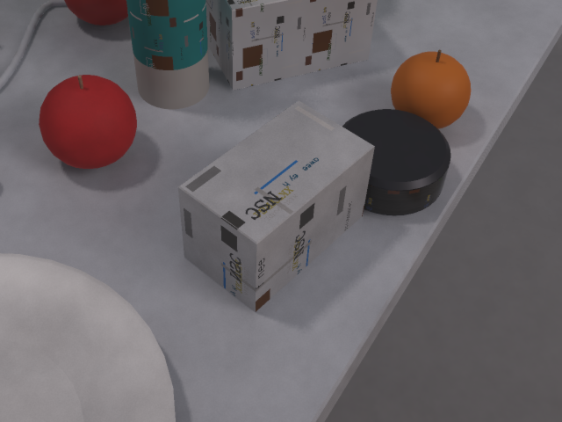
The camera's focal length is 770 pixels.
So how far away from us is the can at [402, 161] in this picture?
55 centimeters
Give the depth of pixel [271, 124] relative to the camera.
52 centimeters
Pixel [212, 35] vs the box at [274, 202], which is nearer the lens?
the box at [274, 202]
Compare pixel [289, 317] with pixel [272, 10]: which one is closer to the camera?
pixel [289, 317]
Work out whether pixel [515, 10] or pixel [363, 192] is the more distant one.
pixel [515, 10]
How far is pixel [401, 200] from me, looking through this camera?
55 centimeters
